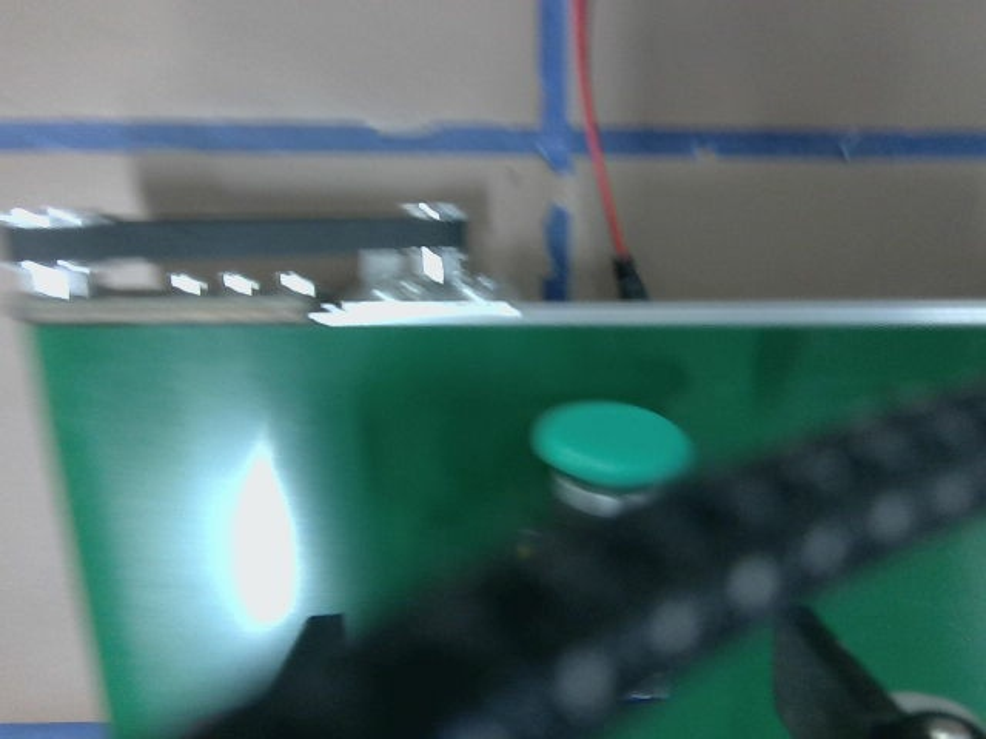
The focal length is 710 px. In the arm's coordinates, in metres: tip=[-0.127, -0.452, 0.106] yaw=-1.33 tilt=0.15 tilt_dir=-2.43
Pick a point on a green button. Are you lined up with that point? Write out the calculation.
Green button: at (607, 445)
Spot straight below the gripper: (552, 628)
Gap right in the picture ≈ 0.018 m
Gap up in the picture ≈ 0.031 m
Picture right, in the arm's axes = (cos(yaw), sin(yaw)) = (cos(-1.33), sin(-1.33)) = (0.238, -0.971)
Picture up, in the arm's axes = (-sin(yaw), cos(yaw)) = (0.971, 0.238)
Move = gap right × picture right + gap up × picture up = 0.018 × (0.238, -0.971) + 0.031 × (0.971, 0.238) = (0.034, -0.010) m
Goal = tip + move = (-0.127, -0.452) + (0.034, -0.010) = (-0.093, -0.462) m
Length of the move = √(0.034² + (-0.010)²) = 0.035 m
Lined up (within 0.02 m)? 0.035 ≥ 0.02, so no
